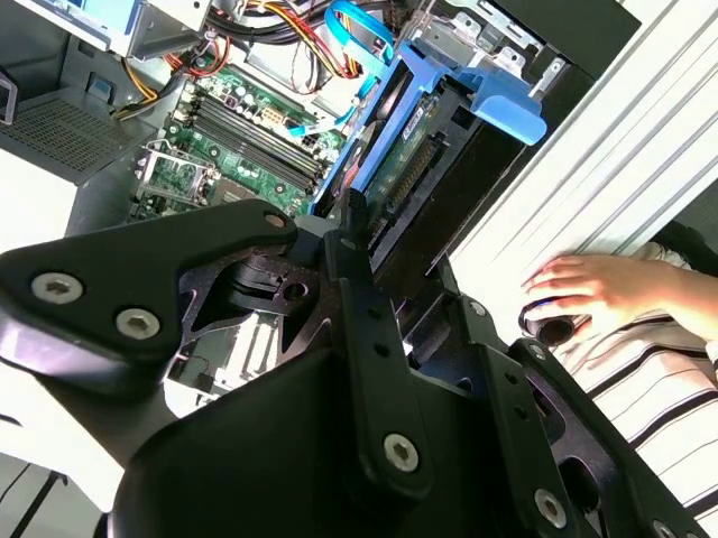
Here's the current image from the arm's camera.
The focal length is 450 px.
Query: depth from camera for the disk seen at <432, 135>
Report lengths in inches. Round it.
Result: It's about 5 in away.
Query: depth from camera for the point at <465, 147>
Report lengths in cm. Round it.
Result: The camera is 12 cm from the point at <465, 147>.
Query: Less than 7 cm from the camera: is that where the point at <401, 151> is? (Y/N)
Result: N
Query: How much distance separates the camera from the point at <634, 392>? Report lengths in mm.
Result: That's 670 mm.
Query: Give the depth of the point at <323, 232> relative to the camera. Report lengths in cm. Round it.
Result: 13 cm, roughly.
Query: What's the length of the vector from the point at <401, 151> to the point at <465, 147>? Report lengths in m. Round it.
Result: Estimated: 0.03 m.
